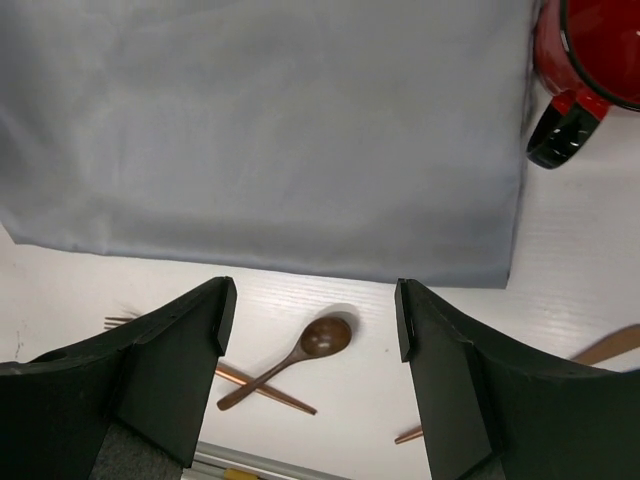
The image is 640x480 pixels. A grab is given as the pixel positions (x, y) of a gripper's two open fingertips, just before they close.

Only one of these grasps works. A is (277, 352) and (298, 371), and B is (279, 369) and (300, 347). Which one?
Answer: A

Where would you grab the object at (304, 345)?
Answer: [[269, 352], [291, 377]]

